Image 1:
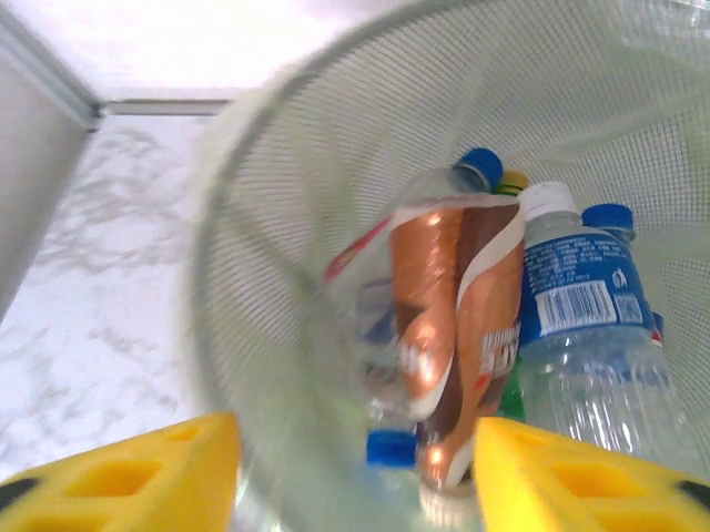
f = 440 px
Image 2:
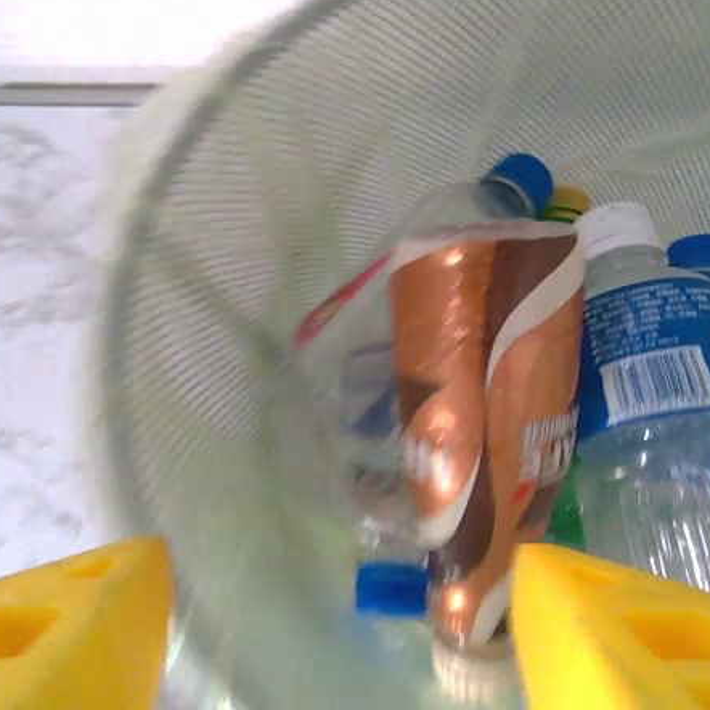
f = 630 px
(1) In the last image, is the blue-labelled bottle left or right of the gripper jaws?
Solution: right
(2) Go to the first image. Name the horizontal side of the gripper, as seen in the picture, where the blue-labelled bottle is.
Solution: right
